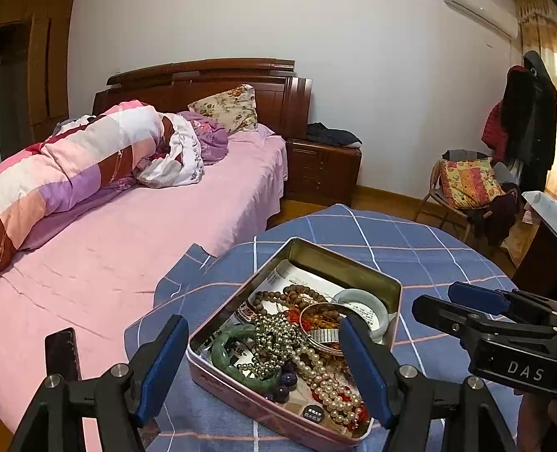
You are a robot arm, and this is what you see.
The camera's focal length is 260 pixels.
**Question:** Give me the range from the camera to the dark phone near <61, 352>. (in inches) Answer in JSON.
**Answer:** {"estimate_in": 10.9}

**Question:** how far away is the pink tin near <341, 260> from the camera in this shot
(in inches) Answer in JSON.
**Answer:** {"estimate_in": 11.8}

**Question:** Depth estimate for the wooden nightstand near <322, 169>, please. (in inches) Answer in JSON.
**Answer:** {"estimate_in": 70.3}

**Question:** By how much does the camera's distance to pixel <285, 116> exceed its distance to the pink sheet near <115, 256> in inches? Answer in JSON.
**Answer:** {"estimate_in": 49.0}

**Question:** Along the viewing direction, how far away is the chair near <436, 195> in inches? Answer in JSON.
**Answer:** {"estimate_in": 52.7}

